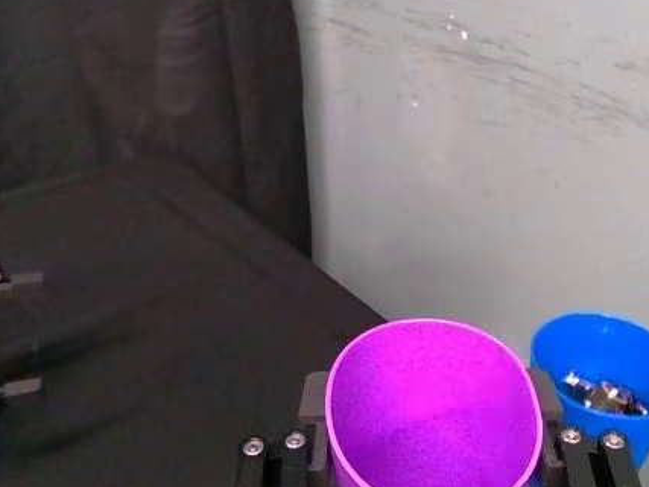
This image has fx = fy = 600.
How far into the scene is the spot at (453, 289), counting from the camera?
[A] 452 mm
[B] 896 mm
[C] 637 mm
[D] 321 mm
B
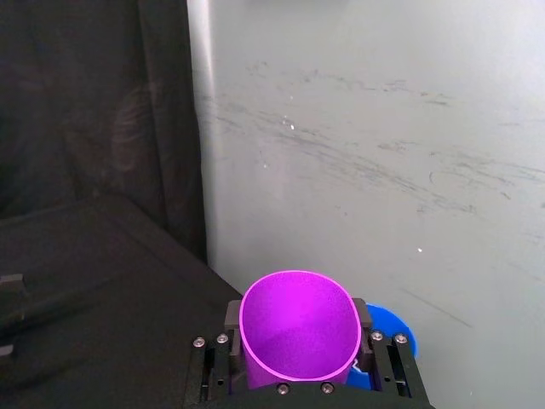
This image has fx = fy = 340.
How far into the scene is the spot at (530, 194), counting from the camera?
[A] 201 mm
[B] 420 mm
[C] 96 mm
B
